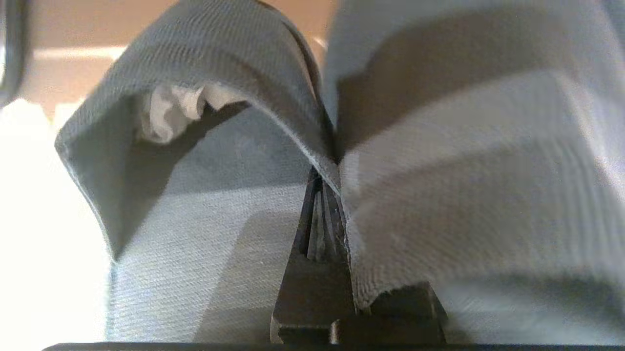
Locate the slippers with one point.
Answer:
(273, 161)

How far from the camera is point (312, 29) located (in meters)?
0.266

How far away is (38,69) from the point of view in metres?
0.274

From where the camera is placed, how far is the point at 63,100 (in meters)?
0.277

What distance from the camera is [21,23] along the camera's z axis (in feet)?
0.875

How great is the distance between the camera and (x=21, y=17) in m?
0.267

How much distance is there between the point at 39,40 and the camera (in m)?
0.272

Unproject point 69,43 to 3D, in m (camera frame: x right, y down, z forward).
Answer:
(-0.214, -0.116, 0.273)

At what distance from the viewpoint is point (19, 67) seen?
26.9 cm

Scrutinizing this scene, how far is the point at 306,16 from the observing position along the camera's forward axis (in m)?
0.268
